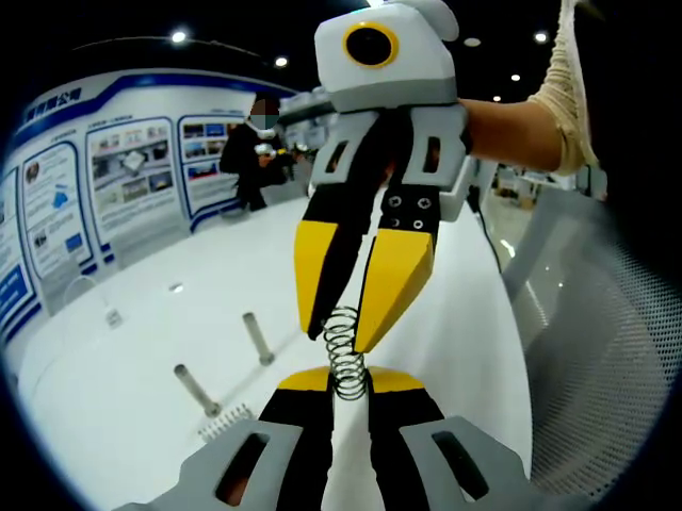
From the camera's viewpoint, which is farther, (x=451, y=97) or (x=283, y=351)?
(x=283, y=351)

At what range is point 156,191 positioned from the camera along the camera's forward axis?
1486 mm

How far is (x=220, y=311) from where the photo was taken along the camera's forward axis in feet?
0.98

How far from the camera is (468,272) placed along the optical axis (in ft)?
1.07

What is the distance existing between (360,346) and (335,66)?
136 mm

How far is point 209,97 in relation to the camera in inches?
67.01

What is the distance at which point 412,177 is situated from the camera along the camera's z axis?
86 millimetres

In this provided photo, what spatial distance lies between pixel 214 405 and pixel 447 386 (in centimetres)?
20.3

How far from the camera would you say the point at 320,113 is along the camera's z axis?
2.48 metres

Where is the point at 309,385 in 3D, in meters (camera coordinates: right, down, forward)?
(-0.014, 0.052, 0.083)

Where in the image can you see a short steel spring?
(343, 355)

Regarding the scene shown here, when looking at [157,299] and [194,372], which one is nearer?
[194,372]

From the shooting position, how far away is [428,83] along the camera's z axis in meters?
0.08

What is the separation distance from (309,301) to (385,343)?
0.514 ft

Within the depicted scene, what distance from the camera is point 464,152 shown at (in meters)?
0.08

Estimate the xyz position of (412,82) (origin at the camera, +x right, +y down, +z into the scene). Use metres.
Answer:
(0.035, -0.091, 0.085)

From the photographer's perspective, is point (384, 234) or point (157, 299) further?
point (157, 299)
